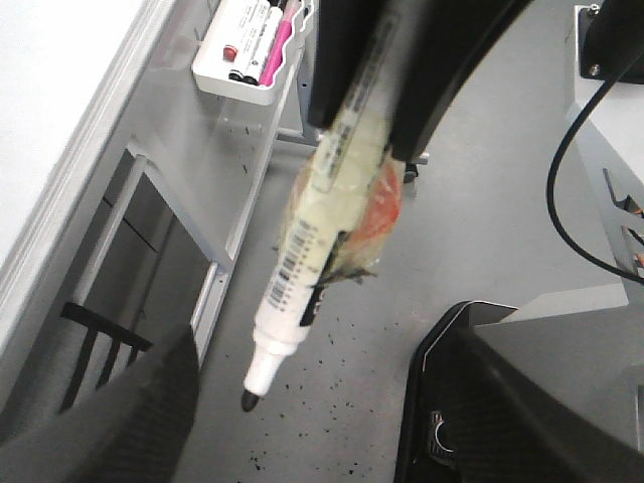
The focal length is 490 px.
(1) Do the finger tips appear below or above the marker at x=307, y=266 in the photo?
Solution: below
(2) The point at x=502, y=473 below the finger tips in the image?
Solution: yes
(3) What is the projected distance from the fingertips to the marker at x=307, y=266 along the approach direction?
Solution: 0.014 metres
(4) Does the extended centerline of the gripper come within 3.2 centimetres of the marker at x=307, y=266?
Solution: yes
